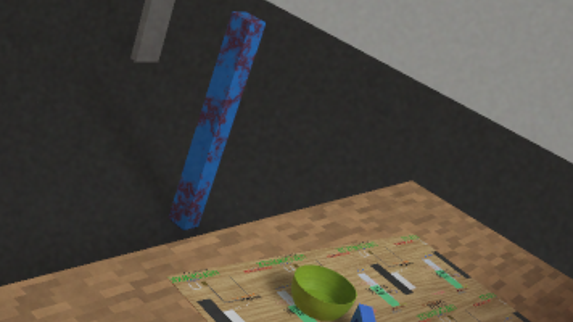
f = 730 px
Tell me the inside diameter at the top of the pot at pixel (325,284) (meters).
Roughly 0.10 m
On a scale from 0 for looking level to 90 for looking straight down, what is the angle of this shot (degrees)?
Roughly 21 degrees
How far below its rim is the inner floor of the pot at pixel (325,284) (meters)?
Roughly 0.04 m
